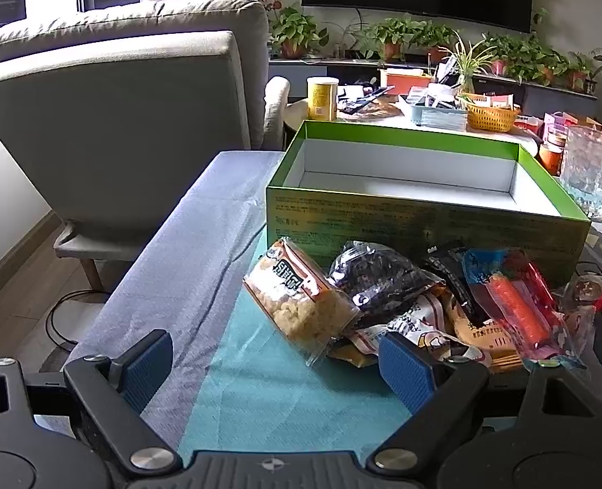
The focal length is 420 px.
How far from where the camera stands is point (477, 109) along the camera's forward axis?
109.0cm

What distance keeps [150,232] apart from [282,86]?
1.733 ft

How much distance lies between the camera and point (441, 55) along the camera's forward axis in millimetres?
2330

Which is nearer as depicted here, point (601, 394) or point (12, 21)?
point (601, 394)

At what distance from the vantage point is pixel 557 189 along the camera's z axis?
349mm

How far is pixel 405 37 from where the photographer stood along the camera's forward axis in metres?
2.32

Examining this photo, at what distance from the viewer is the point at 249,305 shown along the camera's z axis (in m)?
0.30

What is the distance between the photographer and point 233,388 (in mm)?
234

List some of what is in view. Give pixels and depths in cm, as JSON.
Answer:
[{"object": "yellow can", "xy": [322, 98], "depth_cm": 108.0}, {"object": "dark bag", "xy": [379, 280], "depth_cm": 27.6}, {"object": "pink sausage packet", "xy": [523, 307], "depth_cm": 23.4}, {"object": "puffed-snack bag", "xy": [301, 296], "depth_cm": 24.8}, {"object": "grey armchair", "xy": [140, 102], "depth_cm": 65.5}, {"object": "open green box", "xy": [412, 224], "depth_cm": 31.4}]

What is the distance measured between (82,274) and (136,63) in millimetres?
806

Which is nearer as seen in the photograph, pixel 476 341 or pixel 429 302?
pixel 476 341

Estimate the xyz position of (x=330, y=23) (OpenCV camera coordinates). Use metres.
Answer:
(0.214, -1.436, 2.431)

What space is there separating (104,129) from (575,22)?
3172mm

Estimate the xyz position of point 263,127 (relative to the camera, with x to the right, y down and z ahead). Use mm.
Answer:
(-81, -255, 883)

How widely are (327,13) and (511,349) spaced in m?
2.69

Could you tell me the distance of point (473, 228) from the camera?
30.6 cm

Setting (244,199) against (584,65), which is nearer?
(244,199)

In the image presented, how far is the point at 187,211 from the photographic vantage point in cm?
42.9
